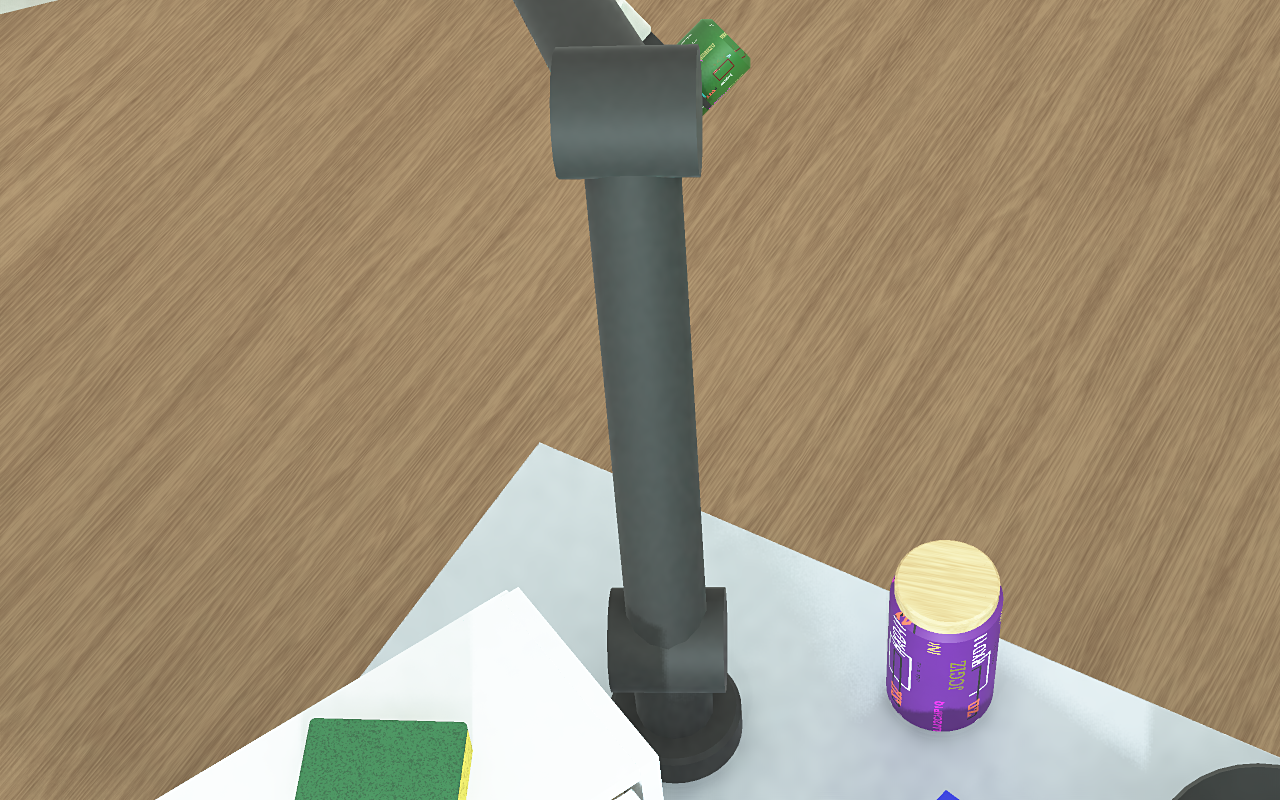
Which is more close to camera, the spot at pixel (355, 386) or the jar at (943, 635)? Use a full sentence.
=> Looking at the spot at pixel (355, 386) and the jar at (943, 635), the camera sits closer to the jar at (943, 635).
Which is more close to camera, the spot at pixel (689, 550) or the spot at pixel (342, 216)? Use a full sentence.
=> Looking at the spot at pixel (689, 550) and the spot at pixel (342, 216), the camera sits closer to the spot at pixel (689, 550).
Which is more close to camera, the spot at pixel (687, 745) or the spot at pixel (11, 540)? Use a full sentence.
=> Looking at the spot at pixel (687, 745) and the spot at pixel (11, 540), the camera sits closer to the spot at pixel (687, 745).
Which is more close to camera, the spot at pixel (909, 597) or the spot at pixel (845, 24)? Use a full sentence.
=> Looking at the spot at pixel (909, 597) and the spot at pixel (845, 24), the camera sits closer to the spot at pixel (909, 597).
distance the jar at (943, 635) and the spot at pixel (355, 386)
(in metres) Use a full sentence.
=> A straight line from the jar at (943, 635) to the spot at pixel (355, 386) would be 1.63 meters long.
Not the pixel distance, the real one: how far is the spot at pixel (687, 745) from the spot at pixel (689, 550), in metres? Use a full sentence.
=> The direct distance between the spot at pixel (687, 745) and the spot at pixel (689, 550) works out to 0.22 meters.
